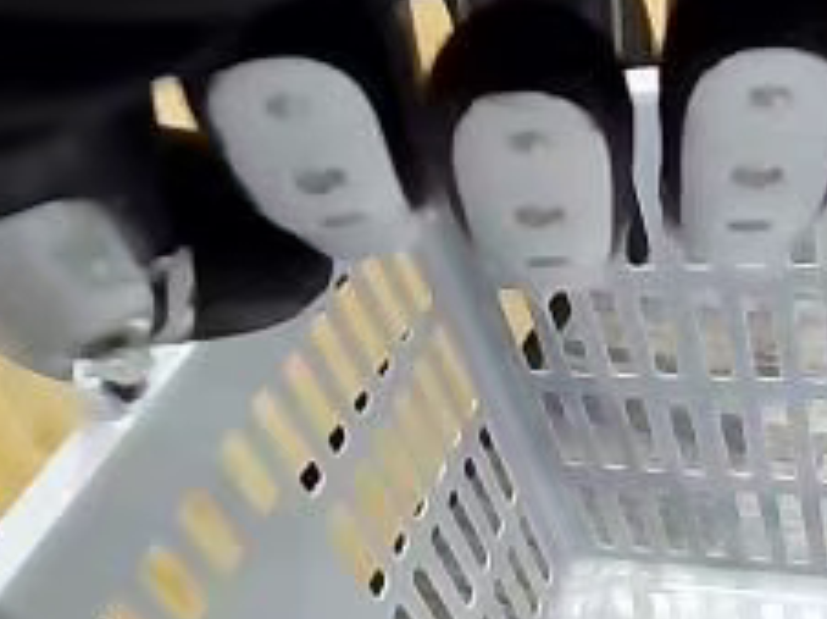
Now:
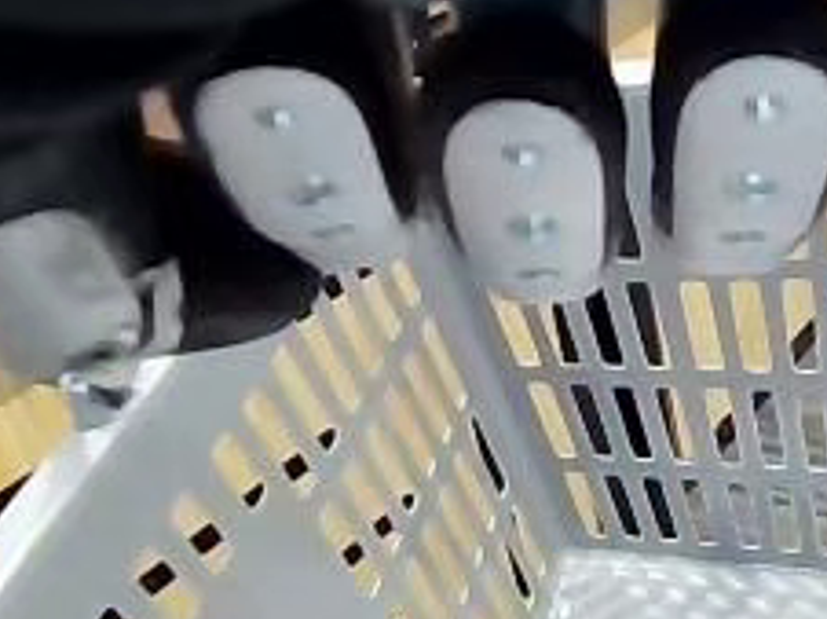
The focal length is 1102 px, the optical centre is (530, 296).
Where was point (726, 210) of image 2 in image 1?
moved
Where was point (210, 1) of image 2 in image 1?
on the gripper
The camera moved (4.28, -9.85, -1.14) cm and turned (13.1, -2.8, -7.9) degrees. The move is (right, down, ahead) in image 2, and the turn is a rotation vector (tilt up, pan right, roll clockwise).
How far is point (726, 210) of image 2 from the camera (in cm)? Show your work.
Same point in image 1: it moved, so can't triangulate
Depth: about 8.9 cm
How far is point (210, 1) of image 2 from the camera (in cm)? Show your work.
Same point in image 1: it moves with the camera, so can't triangulate
Depth: about 6.3 cm
